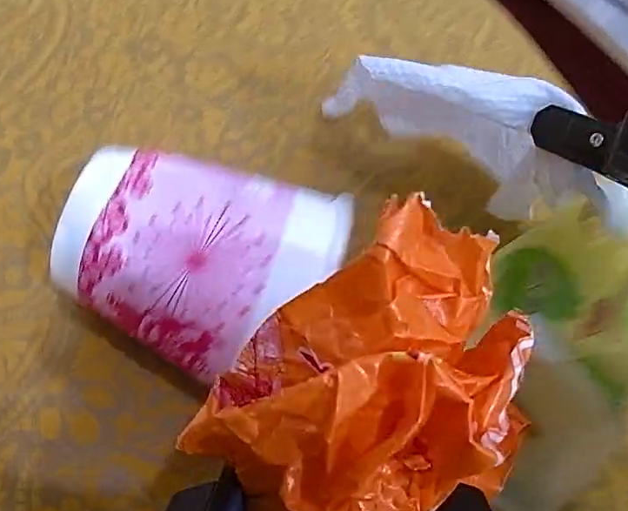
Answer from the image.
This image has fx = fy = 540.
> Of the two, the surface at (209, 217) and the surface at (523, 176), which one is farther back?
The surface at (523, 176)
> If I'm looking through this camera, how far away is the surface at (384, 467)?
0.076 metres
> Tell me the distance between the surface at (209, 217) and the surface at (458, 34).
0.323 metres
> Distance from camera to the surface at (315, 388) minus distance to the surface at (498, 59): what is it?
-0.319 metres
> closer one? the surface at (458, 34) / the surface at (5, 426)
The surface at (5, 426)
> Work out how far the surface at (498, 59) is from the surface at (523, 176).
0.223 metres
